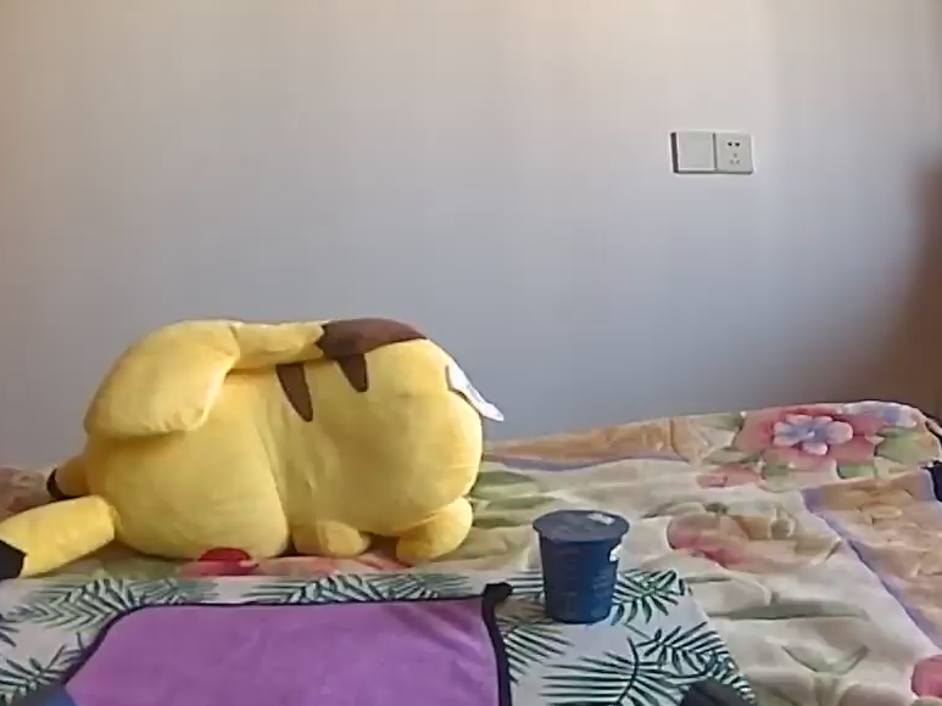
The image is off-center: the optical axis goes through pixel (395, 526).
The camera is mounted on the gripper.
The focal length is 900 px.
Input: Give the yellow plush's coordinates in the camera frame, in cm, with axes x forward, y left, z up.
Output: [81.0, 4.0, 4.1]
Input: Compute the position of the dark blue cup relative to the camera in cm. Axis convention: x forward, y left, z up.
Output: [59.9, -13.0, -4.0]
